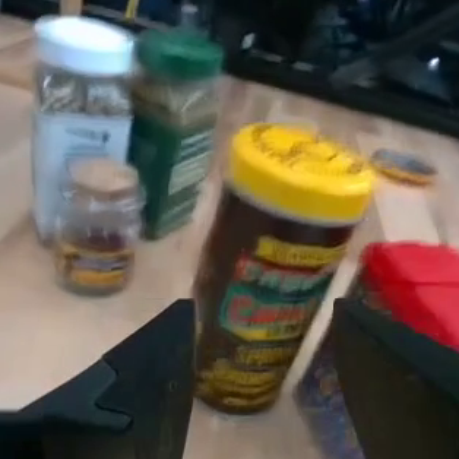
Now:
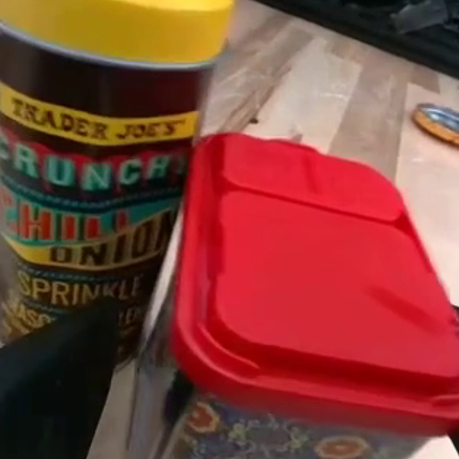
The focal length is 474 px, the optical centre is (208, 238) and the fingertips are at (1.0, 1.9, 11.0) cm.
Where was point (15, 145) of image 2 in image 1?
[264, 272]
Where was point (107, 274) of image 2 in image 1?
[295, 339]
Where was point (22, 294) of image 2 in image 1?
[235, 362]
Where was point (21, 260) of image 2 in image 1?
[240, 340]
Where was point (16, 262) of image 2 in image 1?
[233, 342]
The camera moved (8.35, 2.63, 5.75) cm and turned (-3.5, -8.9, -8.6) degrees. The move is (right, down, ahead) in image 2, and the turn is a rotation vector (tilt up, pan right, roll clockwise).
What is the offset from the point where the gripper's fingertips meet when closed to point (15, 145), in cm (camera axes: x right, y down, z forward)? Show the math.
Same point in image 1: (264, 272)
Lens distortion: small
Without the rotation = (264, 272) rotated by (3.5, 8.9, 8.6) degrees = (336, 257)
Disparity in x = 336 − 15 = 321 px
Pixels from centre = 336 − 208 = 128 px
Depth = (focal length × move right − pixels from centre × move ahead) / disparity = (474 × 8.35 − 128 × 5.75) / 321 = (3957.9 − 736) / 321 = 3221.9 / 321 = 10.0 cm
Right of the camera = (x − centre x) × depth / focal length = (15 − 208) × 10.0 / 474 = -4.1 cm
Down from the camera = (y − centre y) × depth / focal length = (145 − 238) × 10.0 / 474 = -2.0 cm
Offset = (right, down, depth) − fingertips = (-4.1, -2.0, 10.0) − (1.0, 1.9, 11.0) = (-5.1, -3.9, -1.0) cm
Is that point where the fingertips would close? no
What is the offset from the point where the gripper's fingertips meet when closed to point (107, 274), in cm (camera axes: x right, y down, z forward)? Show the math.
Same point in image 1: (295, 339)
Lens distortion: small
Without the rotation = (295, 339) rotated by (3.5, 8.9, 8.6) degrees = (357, 330)
Disparity in x = 357 − 107 = 250 px
Pixels from centre = 357 − 208 = 149 px
Depth = (focal length × move right − pixels from centre × move ahead) / disparity = (474 × 8.35 − 149 × 5.75) / 250 = (3957.9 − 856.75) / 250 = 3101.15 / 250 = 12.4 cm
Right of the camera = (x − centre x) × depth / focal length = (107 − 208) × 12.4 / 474 = -2.6 cm
Down from the camera = (y − centre y) × depth / focal length = (274 − 238) × 12.4 / 474 = 0.9 cm
Offset = (right, down, depth) − fingertips = (-2.6, 0.9, 12.4) − (1.0, 1.9, 11.0) = (-3.6, -1.0, 1.4) cm
Is that point where the fingertips would close? no
